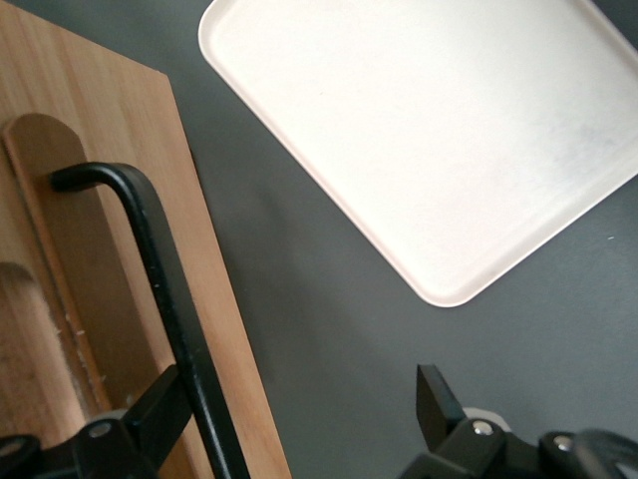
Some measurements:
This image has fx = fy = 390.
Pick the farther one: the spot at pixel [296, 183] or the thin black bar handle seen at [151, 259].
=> The spot at pixel [296, 183]
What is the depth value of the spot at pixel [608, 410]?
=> Roughly 0.378 m
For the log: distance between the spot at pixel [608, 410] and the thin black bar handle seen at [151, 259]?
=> Roughly 0.452 m
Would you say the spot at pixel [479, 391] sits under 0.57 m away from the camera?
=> Yes
